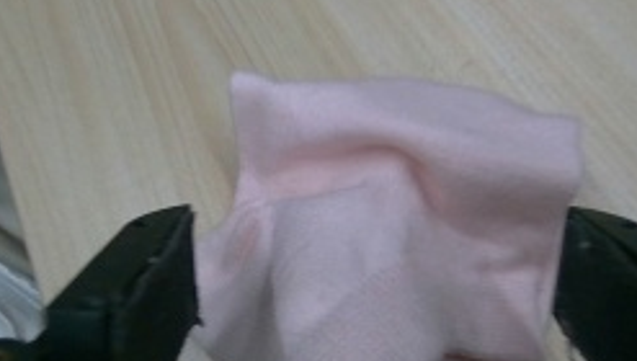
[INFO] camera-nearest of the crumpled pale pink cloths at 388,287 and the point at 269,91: the crumpled pale pink cloths at 388,287
